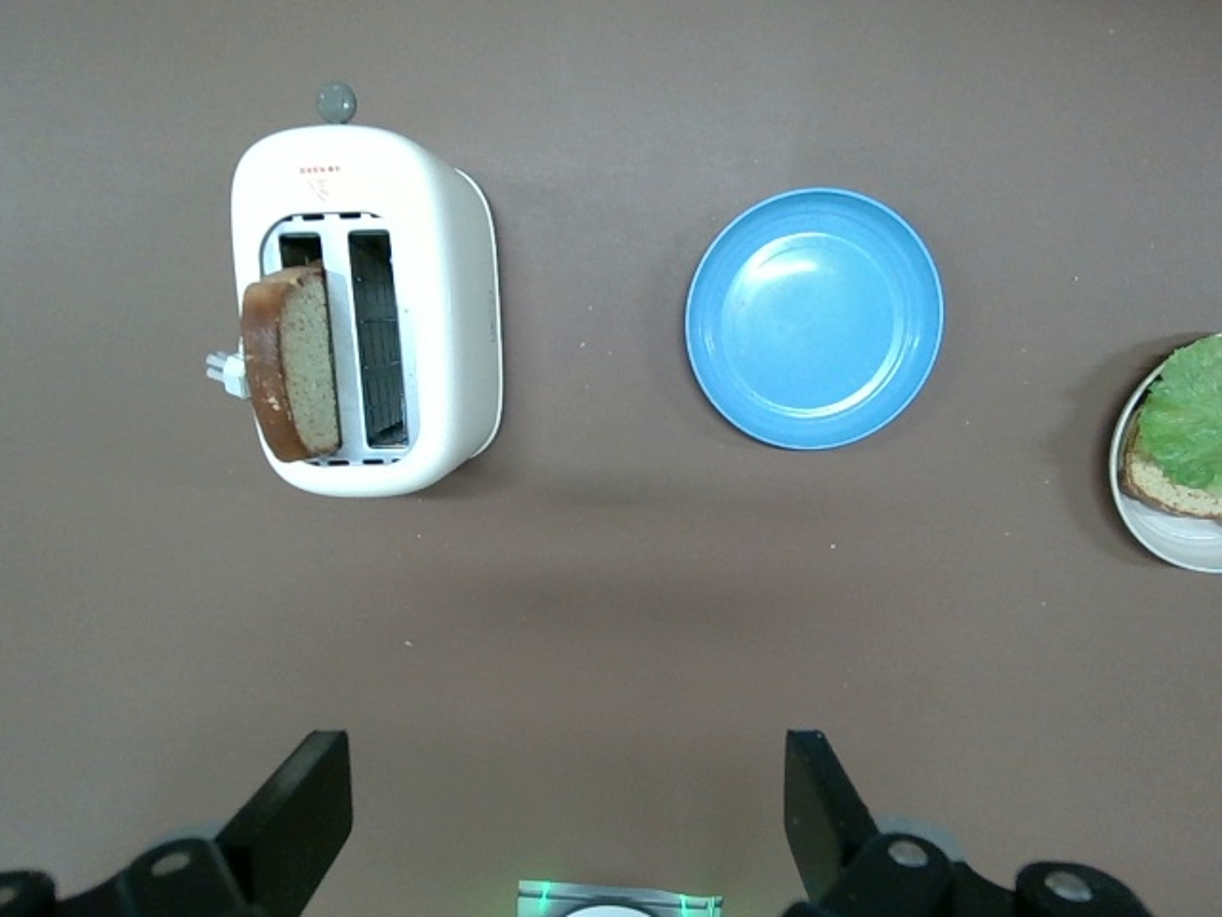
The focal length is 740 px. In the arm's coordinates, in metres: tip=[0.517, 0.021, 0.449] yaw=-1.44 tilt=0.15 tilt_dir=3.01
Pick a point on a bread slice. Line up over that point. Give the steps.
Bread slice: pixel (287, 316)
Where the gripper would land: (625, 416)
Error right in the picture ≈ -0.171 m
Error up in the picture ≈ 0.090 m
Picture right, in the arm's axes = (cos(yaw), sin(yaw)) = (cos(-1.44), sin(-1.44)) = (0.130, -0.991)
Picture up, in the arm's axes = (-sin(yaw), cos(yaw)) = (0.991, 0.130)
Move = error right * picture right + error up * picture up = -0.171 * (0.130, -0.991) + 0.090 * (0.991, 0.130) = (0.067, 0.181) m
New position = tip + move = (0.517, 0.021) + (0.067, 0.181) = (0.584, 0.202) m
Length of the move = sqrt(0.067^2 + 0.181^2) = 0.193 m
Lined up already (within 0.02 m)? 0.193 >= 0.02, so no
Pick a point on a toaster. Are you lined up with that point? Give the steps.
Toaster: pixel (354, 199)
Where the gripper would land: (625, 416)
Error right in the picture ≈ -0.150 m
Error up in the picture ≈ 0.154 m
Picture right, in the arm's axes = (cos(yaw), sin(yaw)) = (cos(-1.44), sin(-1.44)) = (0.130, -0.991)
Picture up, in the arm's axes = (-sin(yaw), cos(yaw)) = (0.991, 0.130)
Move = error right * picture right + error up * picture up = -0.150 * (0.130, -0.991) + 0.154 * (0.991, 0.130) = (0.133, 0.169) m
New position = tip + move = (0.517, 0.021) + (0.133, 0.169) = (0.650, 0.190) m
Length of the move = sqrt(0.133^2 + 0.169^2) = 0.215 m
Lined up (within 0.02 m)? 0.215 >= 0.02, so no
